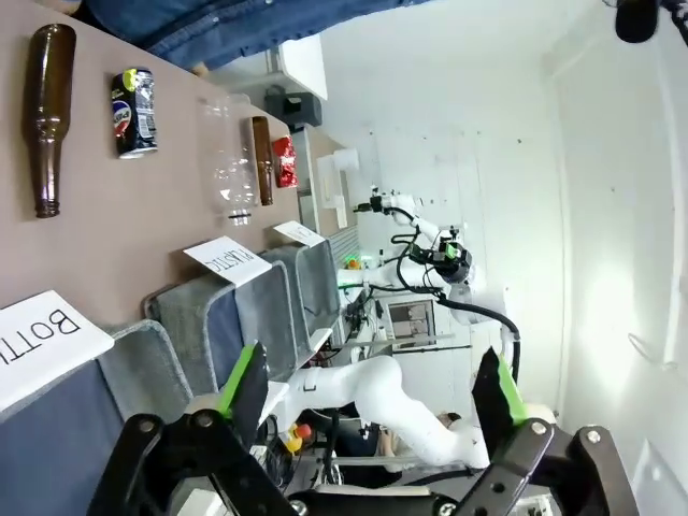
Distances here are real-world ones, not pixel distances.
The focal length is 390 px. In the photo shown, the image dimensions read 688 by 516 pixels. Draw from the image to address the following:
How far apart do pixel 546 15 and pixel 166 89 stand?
9.319ft

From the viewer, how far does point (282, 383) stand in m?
0.659

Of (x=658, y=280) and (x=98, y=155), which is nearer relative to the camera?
(x=98, y=155)

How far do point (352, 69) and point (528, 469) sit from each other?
309.6cm

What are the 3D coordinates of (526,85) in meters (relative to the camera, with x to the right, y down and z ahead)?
(1.450, -1.378, 2.506)

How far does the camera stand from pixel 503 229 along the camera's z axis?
8.810 feet

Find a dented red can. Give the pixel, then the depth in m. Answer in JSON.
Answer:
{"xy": [285, 161], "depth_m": 0.929}

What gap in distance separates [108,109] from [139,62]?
10.5 cm

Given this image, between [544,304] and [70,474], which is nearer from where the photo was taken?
[70,474]

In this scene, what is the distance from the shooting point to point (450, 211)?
275.2cm

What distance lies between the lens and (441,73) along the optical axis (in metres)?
2.626

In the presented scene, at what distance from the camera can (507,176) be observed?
262.8 centimetres

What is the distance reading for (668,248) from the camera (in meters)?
1.495

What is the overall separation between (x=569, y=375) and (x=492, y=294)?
7.649 ft

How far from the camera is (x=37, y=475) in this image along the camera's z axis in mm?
238

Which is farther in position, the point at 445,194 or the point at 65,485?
the point at 445,194

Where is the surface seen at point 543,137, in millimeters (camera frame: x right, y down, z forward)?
(1561, -973, 2539)

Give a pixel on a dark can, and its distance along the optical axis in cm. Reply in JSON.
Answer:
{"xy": [133, 97], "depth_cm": 37.5}

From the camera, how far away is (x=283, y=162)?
0.923m
